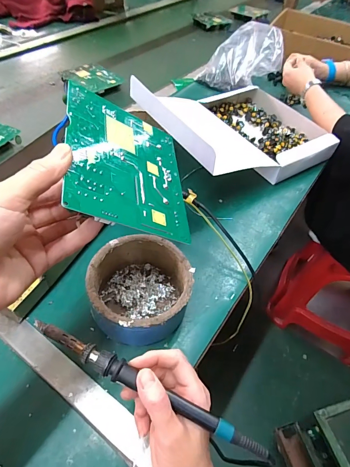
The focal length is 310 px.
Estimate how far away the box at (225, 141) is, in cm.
60.6
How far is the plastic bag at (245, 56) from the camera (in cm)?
82.0
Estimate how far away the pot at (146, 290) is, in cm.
38.7
